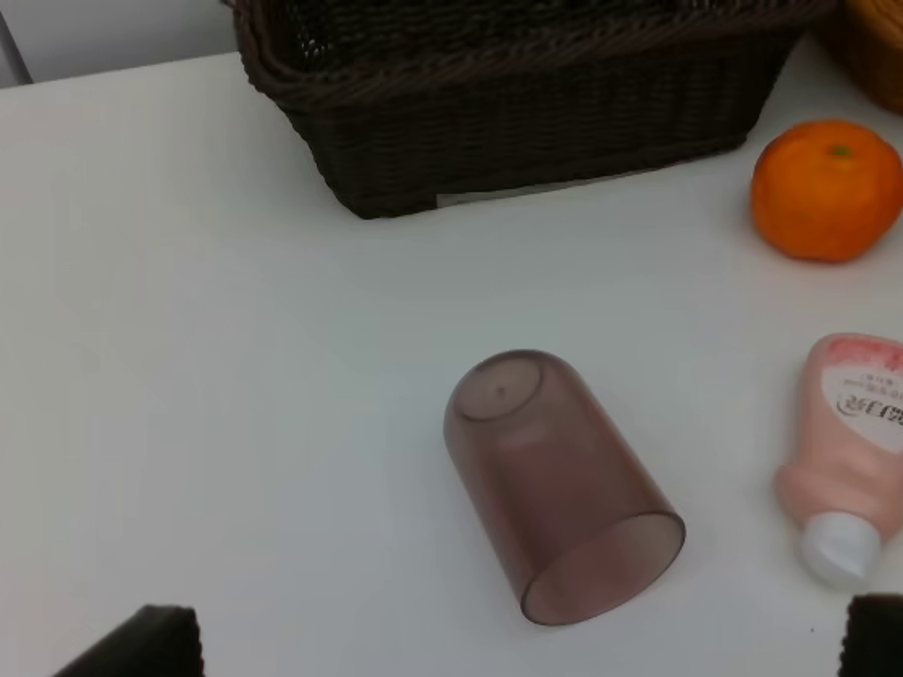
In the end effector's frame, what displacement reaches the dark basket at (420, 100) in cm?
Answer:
3.3 cm to the left, 2.4 cm up and 35.2 cm forward, gripper frame.
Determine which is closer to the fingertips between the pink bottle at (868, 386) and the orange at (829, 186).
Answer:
The closer one is the pink bottle.
